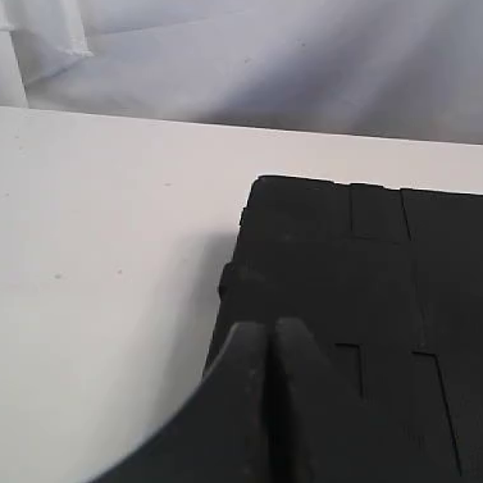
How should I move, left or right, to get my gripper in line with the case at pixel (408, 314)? right
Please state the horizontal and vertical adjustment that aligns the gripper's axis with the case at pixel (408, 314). 7.4 cm to the right and 8.8 cm down
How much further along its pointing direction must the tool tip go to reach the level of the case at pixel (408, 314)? 18.9 cm
